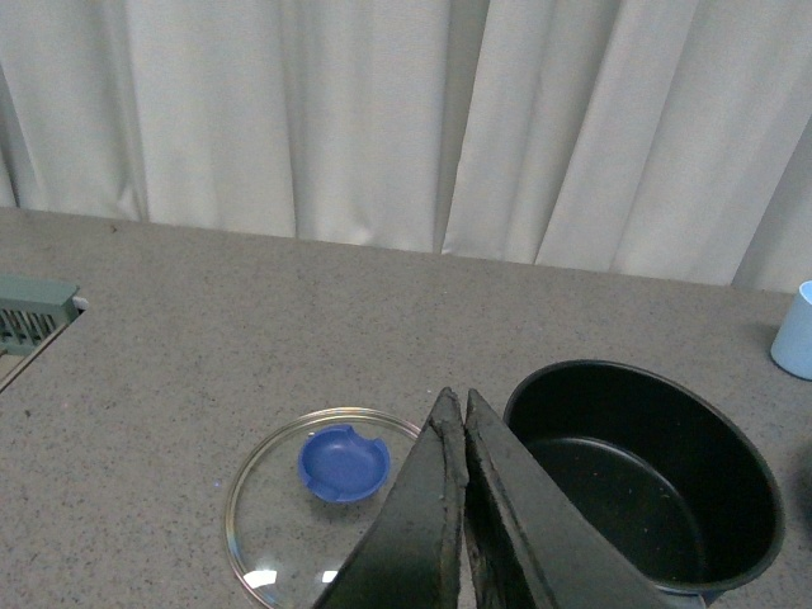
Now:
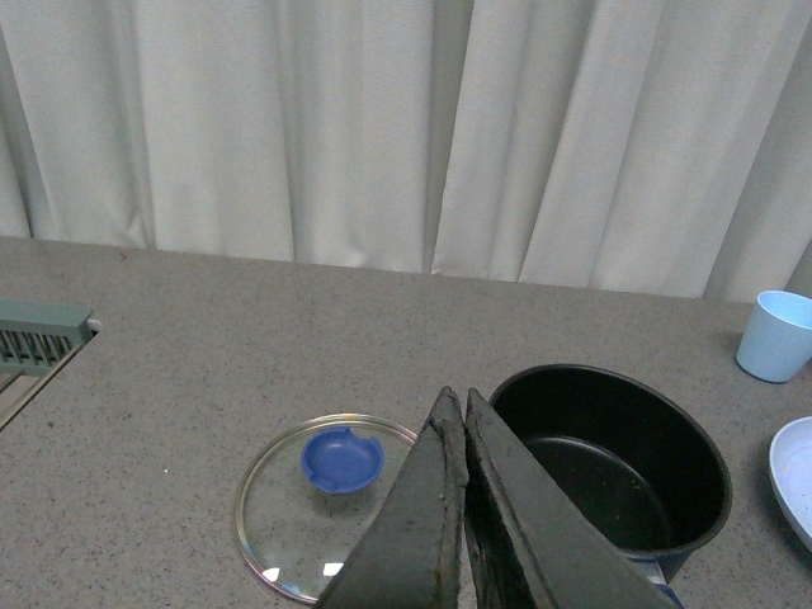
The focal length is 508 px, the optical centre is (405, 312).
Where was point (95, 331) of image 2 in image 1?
[81, 310]
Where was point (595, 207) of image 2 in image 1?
[622, 185]
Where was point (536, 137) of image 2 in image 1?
[560, 107]
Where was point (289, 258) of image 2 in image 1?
[291, 233]
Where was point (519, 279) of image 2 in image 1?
[536, 261]
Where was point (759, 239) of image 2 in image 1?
[798, 223]
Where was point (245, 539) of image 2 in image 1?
[235, 548]
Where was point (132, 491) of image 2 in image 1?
[113, 490]
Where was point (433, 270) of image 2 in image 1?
[444, 250]
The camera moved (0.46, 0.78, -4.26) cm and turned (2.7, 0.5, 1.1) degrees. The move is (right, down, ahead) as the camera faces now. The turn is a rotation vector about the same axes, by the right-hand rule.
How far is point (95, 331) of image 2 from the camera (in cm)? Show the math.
Same point in image 1: (81, 310)
Lens distortion: small
With the camera's turn undone = (81, 310) rotated by (-2.7, -0.5, -1.1) degrees = (75, 340)
Disparity in x = 75 - 95 = -20 px
Pixels from centre = 75 - 405 = -330 px
Depth = (focal length * move right - pixels from centre * move ahead) / disparity = (508 * 0.46 - (-330) * (-4.26)) / (-20) = (233.68 - 1405.8) / (-20) = -1172.12 / (-20) = 58.6 cm
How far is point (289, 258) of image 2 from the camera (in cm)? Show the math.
Same point in image 1: (291, 233)
Lens distortion: small
With the camera's turn undone = (291, 233) rotated by (-2.7, -0.5, -1.1) degrees = (286, 259)
Disparity in x = 286 - 289 = -3 px, too small to triangulate
Estimated depth ≈ 72.2 cm
